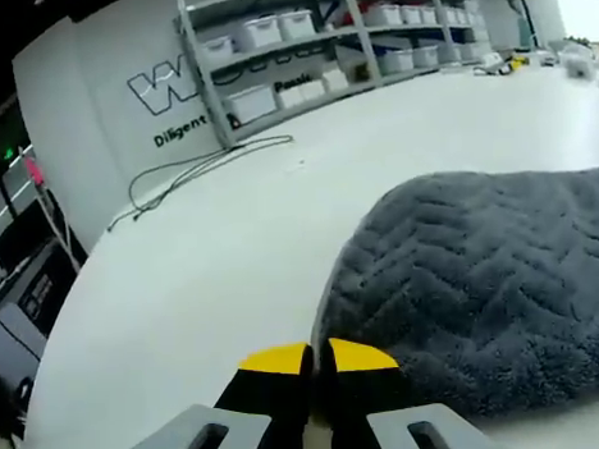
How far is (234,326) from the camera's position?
17.6 cm

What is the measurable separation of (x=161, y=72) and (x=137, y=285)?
2552 mm

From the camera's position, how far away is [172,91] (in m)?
2.134

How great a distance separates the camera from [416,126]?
1.384ft

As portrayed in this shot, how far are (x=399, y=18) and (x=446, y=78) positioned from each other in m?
2.158

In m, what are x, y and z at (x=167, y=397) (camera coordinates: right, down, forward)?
(-0.088, 0.111, 0.135)

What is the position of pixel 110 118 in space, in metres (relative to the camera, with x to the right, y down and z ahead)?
(-1.767, -0.968, 1.935)

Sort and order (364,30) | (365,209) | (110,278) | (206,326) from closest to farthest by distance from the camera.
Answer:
(206,326), (365,209), (110,278), (364,30)

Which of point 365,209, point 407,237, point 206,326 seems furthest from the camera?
point 365,209

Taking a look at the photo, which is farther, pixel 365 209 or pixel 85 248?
pixel 85 248

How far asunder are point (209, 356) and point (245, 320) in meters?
0.036

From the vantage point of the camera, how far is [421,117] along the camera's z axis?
465mm

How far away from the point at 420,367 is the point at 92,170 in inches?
107.45

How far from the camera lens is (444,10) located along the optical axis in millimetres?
2366

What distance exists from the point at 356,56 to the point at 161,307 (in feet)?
11.073

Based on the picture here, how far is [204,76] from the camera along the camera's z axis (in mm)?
1676

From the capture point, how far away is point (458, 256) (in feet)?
0.347

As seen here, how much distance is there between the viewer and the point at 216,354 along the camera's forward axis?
157 millimetres

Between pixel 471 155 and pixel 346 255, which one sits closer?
pixel 346 255

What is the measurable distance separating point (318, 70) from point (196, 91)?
1.320 metres

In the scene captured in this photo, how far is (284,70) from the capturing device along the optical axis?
2.521m

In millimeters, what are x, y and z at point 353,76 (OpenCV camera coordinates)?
(620, -1749, 2820)

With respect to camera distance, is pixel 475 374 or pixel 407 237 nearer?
pixel 475 374
